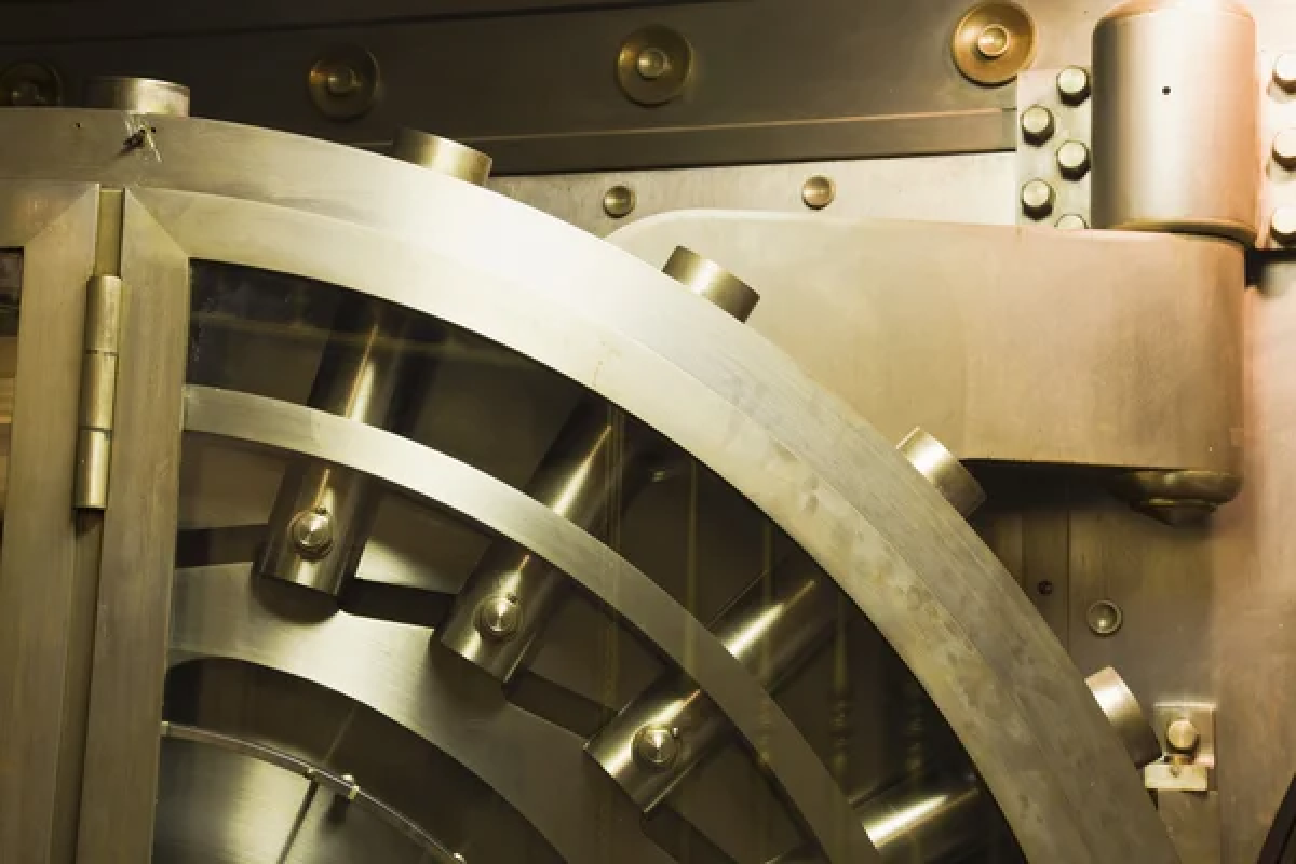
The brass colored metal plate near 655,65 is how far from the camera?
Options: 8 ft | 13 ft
8 ft
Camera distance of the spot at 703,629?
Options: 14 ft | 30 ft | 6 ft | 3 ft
6 ft
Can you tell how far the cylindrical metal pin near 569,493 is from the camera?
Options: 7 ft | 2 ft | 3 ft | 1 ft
7 ft
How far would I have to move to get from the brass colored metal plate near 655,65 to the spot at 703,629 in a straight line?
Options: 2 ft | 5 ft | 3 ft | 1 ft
2 ft
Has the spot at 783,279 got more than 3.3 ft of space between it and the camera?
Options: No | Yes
Yes
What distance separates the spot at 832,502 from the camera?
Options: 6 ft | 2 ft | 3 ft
6 ft
